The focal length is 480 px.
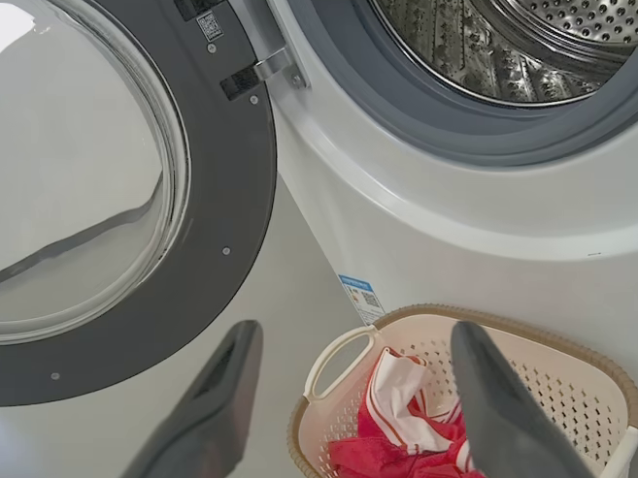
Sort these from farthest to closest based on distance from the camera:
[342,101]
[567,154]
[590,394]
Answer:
[342,101]
[590,394]
[567,154]

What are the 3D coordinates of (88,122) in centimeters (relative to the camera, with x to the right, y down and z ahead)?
(-18.7, -9.5, 39.8)

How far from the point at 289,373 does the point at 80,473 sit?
362mm

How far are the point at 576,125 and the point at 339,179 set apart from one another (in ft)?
0.795

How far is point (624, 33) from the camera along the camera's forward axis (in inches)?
20.28

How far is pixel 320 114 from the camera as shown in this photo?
1.559 feet

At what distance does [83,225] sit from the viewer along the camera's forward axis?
1.405 ft

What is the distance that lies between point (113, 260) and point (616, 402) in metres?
0.445

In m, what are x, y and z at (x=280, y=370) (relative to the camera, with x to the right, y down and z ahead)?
(-0.060, 0.203, 0.726)

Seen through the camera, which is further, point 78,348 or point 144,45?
point 78,348

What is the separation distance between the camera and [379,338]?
0.514 metres

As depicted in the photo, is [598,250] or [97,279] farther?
[97,279]

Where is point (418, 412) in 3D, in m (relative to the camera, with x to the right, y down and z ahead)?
(0.105, 0.186, 0.498)

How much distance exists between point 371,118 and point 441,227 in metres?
0.118

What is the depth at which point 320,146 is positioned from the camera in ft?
1.609

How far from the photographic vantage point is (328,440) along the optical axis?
48.0 centimetres

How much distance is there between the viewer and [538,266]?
37.6cm

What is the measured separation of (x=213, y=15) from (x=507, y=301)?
362 mm

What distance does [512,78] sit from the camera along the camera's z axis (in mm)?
547

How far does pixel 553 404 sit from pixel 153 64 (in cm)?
46.6

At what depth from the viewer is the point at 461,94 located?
0.427m

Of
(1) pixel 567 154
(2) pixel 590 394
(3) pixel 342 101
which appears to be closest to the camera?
(1) pixel 567 154
